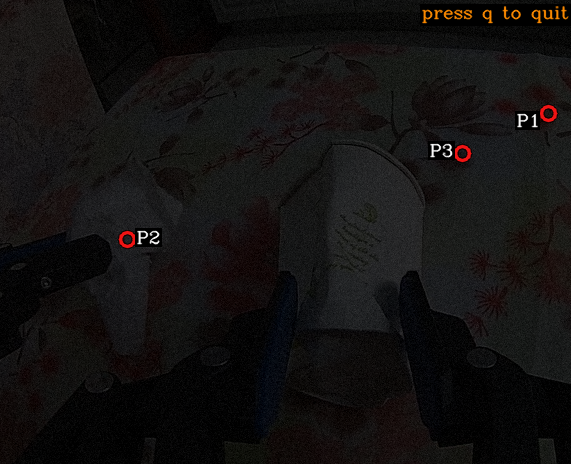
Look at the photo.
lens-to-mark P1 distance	0.18 m
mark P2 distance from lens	0.18 m
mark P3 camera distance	0.18 m
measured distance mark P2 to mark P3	0.17 m
